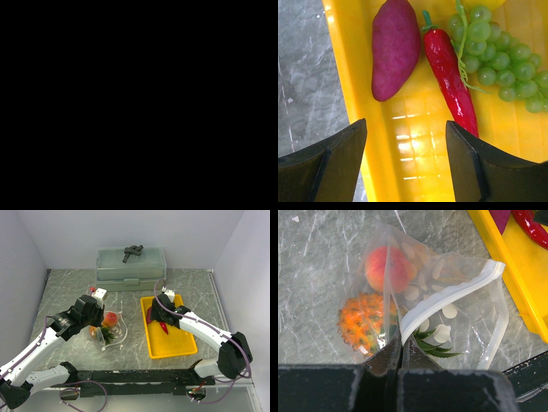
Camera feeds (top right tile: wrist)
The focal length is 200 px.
Input: Would you say the sweet potato at pixel (394, 46) sits under 15 in away from the camera? Return a boolean.
Output: True
Input: quick q: the grapes at pixel (502, 57) under 20 in from the cam? Return a boolean.
Output: True
Input: the depth at the spot at (411, 115)?
Output: Its depth is about 10.1 in.
Input: Measure how far the grapes at pixel (502, 57) and the sweet potato at pixel (394, 46) are from each other.
Output: Just about 4.2 in.
